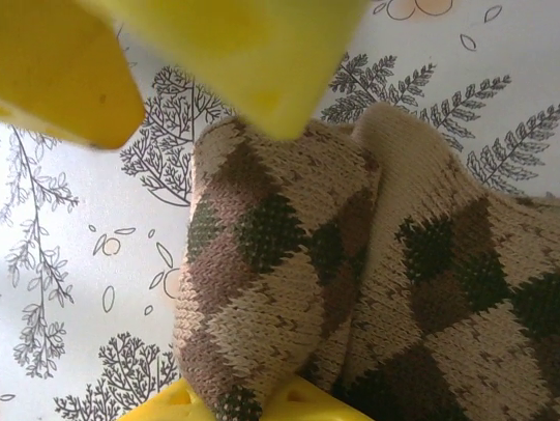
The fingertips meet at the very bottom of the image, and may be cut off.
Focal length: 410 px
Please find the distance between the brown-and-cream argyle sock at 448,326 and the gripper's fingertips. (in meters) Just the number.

0.052

